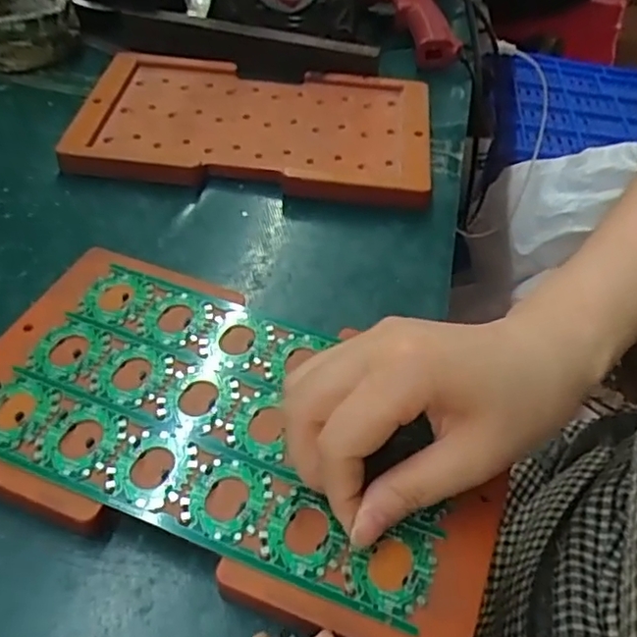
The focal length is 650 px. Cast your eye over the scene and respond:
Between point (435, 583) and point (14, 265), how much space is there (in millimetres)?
279

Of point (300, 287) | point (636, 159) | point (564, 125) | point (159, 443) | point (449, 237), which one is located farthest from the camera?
point (564, 125)

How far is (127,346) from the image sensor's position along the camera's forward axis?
304mm

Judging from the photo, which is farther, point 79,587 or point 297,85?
point 297,85

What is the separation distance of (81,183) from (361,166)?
180 millimetres

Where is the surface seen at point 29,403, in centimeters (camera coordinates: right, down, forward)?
(-12.6, 3.7, 27.7)

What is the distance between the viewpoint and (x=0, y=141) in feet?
1.444

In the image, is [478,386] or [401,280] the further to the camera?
[401,280]

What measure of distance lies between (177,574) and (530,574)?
0.554 ft

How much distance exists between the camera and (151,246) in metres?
0.375

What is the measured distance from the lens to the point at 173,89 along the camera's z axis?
47.5cm

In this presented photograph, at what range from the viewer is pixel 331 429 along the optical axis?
0.231m

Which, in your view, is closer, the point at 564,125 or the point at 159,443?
the point at 159,443

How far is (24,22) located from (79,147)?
142mm

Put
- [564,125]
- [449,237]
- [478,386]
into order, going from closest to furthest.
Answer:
1. [478,386]
2. [449,237]
3. [564,125]

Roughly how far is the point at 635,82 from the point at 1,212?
1.237 metres

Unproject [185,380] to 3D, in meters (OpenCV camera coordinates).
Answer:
(-0.061, 0.028, 0.291)

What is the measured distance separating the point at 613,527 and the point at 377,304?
0.158 meters

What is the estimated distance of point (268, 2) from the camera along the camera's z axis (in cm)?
53.2

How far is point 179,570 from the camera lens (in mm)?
247

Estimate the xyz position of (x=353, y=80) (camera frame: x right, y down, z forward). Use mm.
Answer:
(26, -176, 491)

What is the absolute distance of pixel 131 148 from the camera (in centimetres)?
42.4

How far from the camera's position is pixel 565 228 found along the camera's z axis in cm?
80.4
